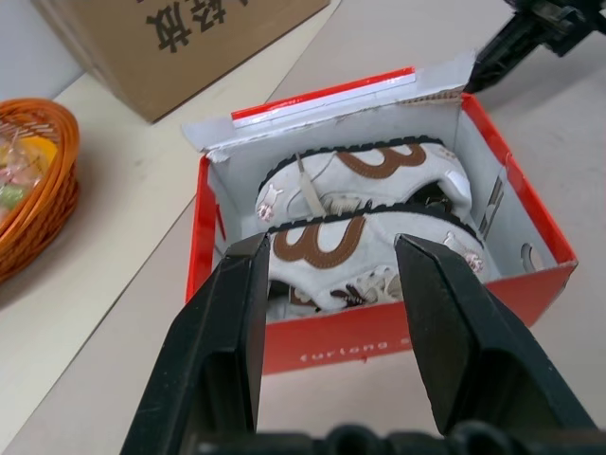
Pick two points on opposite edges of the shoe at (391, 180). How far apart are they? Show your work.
Actual size ≈ 13.9 cm
Edges: (260, 188), (466, 176)
Size in pixels = √((466 − 260)² + (188 − 176)²) = 206 px
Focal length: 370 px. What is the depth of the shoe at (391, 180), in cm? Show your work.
Distance from the camera = focal length × actual size ÷ size in pixels = 370 × 13.9 ÷ 206 = 25.0 cm
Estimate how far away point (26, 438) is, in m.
0.26
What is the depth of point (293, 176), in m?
0.25
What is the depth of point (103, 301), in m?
0.32
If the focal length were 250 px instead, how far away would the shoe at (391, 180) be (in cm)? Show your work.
Distance from the camera = focal length × actual size ÷ size in pixels = 250 × 13.9 ÷ 206 = 16.9 cm
